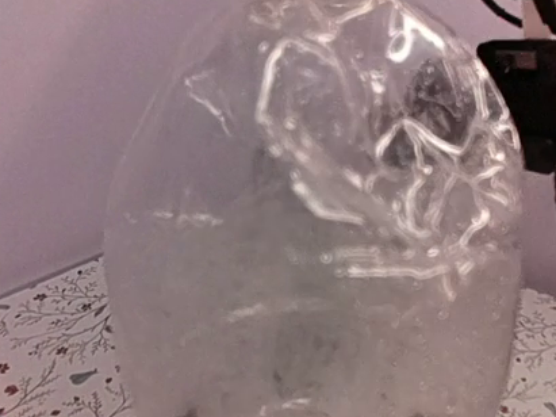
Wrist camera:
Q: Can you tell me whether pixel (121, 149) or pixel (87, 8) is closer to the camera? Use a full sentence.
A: Measured from the camera, the closer of pixel (121, 149) and pixel (87, 8) is pixel (87, 8).
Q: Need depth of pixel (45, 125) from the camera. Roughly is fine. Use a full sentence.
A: The scene depth at pixel (45, 125) is 58 cm.
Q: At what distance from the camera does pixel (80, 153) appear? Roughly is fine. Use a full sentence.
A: Seen from the camera, pixel (80, 153) lies at a depth of 64 cm.
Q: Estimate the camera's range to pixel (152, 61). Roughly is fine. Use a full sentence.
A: Pixel (152, 61) lies at roughly 70 cm from the camera.
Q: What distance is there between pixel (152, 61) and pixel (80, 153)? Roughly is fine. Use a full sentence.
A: The direct distance between pixel (152, 61) and pixel (80, 153) works out to 19 cm.
